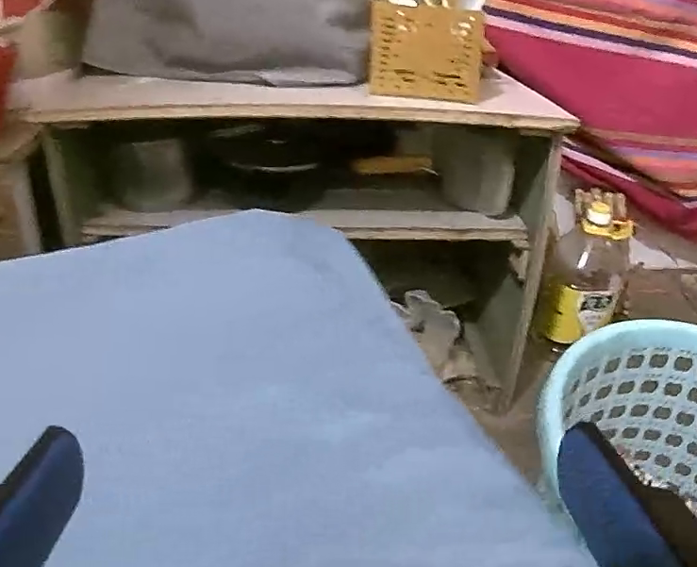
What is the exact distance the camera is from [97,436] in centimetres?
31.1

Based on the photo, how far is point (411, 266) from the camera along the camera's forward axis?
1134 mm

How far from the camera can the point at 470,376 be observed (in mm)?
1101

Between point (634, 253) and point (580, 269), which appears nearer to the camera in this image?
point (580, 269)

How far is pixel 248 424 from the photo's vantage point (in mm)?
331

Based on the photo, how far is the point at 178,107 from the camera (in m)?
0.708

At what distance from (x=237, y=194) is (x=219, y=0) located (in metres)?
0.306

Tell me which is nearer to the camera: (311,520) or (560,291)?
(311,520)

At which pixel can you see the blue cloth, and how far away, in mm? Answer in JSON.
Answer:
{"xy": [90, 393], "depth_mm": 340}

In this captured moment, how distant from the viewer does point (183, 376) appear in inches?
14.27

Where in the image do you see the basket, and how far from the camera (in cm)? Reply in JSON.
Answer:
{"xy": [684, 422], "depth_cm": 42.0}

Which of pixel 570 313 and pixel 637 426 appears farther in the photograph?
pixel 570 313

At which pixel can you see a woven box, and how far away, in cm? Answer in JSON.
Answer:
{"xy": [429, 54], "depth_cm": 74.3}

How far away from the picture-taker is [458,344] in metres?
1.124

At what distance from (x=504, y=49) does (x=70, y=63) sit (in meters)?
0.822

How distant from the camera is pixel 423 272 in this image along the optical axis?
112.7cm

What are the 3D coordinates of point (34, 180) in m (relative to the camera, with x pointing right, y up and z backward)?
(-0.437, 0.141, -0.717)

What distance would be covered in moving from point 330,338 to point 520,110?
52.4 centimetres

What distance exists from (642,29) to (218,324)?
1111 millimetres

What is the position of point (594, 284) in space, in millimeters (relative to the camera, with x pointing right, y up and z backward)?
(506, -6, -1119)
